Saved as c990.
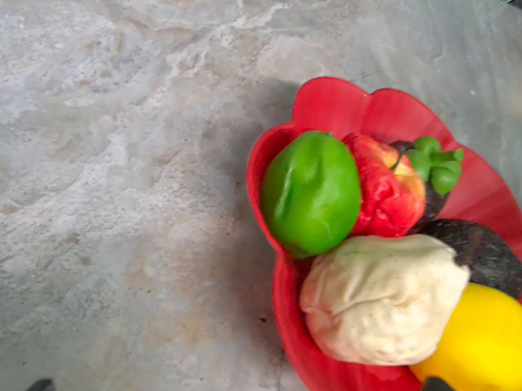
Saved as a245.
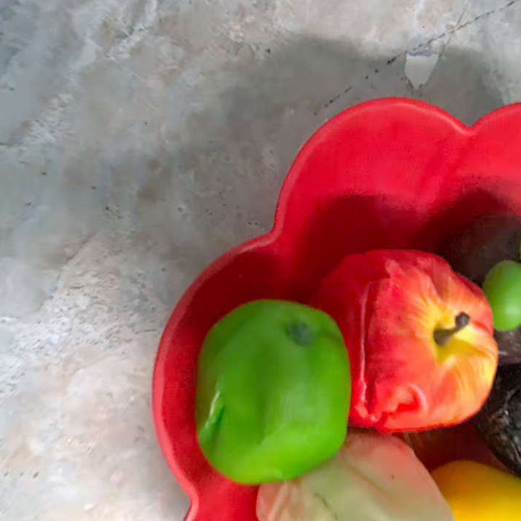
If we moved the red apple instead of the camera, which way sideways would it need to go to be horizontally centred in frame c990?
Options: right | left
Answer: left
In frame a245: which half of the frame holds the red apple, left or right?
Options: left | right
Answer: right
